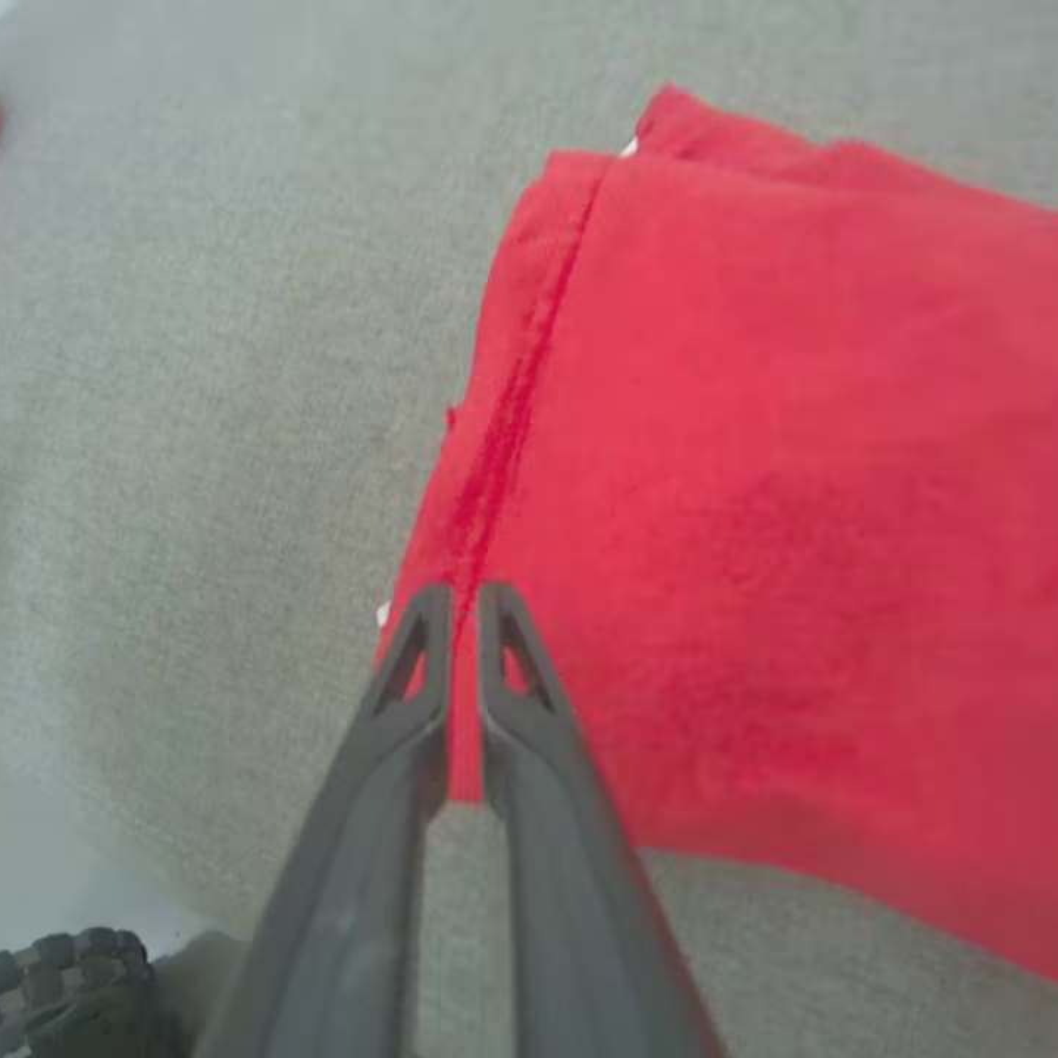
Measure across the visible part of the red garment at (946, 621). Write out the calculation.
Physical span ≈ 14.5 cm
Opposite edges: (895, 906), (1023, 205)
Span in pixels = √((1023 − 895)² + (906 − 205)²) = 713 px
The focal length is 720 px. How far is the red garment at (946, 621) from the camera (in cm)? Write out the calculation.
Depth = focal length × physical span / span in pixels = 720 × 14.5 / 713 = 14.6 cm
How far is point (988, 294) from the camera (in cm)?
13.9
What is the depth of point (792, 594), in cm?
13.8
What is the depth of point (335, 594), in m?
0.207
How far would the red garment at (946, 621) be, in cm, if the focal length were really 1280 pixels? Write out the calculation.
Depth = focal length × physical span / span in pixels = 1280 × 14.5 / 713 = 26.0 cm
